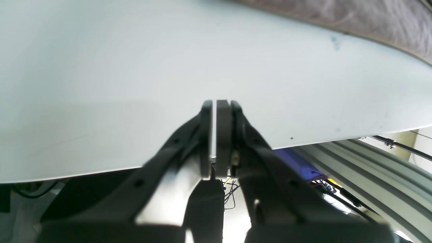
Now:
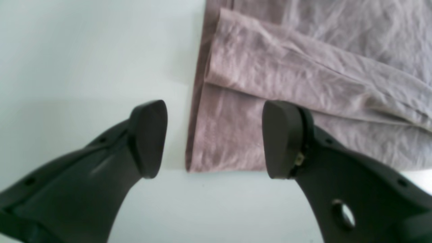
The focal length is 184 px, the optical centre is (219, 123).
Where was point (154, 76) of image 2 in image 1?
out of view
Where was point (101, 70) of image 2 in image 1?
out of view
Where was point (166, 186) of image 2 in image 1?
[170, 25]
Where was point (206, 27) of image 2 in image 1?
out of view
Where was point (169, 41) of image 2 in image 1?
out of view
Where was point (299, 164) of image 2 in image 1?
on the gripper
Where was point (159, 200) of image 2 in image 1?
[161, 44]
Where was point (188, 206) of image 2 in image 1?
[197, 60]
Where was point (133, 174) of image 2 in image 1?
on the gripper
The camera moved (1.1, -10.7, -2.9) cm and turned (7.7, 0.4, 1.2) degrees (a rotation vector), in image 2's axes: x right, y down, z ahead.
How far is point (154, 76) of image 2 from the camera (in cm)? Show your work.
Same point in image 1: out of view, so can't triangulate
Estimated depth: about 14.4 cm
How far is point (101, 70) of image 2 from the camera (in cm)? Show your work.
Same point in image 1: out of view, so can't triangulate
Estimated depth: about 13.5 cm
